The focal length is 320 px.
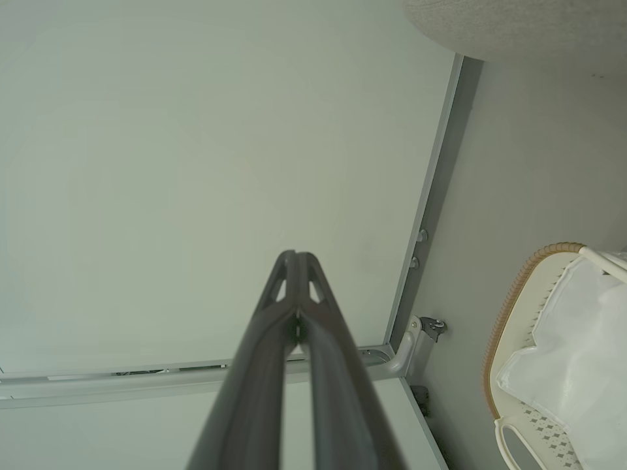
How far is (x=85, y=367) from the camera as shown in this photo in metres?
0.89

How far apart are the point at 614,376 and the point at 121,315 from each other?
96.7 centimetres

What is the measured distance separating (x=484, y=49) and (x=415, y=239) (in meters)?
0.58

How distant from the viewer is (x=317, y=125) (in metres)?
0.66

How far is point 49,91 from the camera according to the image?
530 mm

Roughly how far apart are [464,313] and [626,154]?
445mm

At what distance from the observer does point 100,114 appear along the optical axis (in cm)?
56.9

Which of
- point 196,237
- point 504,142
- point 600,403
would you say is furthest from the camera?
point 196,237

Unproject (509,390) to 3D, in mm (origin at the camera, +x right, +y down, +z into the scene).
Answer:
(280, 223, 479)

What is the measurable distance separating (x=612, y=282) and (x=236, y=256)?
0.67m

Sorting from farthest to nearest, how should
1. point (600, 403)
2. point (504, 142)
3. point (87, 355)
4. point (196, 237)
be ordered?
point (87, 355) > point (196, 237) > point (504, 142) > point (600, 403)

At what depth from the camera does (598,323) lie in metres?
0.42

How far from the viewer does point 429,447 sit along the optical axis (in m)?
0.76

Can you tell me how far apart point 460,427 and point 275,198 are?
0.70 metres

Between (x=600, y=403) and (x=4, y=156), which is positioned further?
(x=4, y=156)

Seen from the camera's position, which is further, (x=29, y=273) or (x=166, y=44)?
(x=29, y=273)

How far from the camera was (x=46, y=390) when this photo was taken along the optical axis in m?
0.80

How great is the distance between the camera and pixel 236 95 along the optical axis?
0.61m

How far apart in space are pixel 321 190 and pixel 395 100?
0.780 ft

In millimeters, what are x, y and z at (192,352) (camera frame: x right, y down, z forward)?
(-356, 348, 915)

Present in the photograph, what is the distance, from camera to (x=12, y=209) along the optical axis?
618 millimetres

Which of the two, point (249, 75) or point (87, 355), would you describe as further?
point (87, 355)

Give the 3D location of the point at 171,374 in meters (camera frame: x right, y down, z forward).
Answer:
(-0.401, 0.396, 0.874)
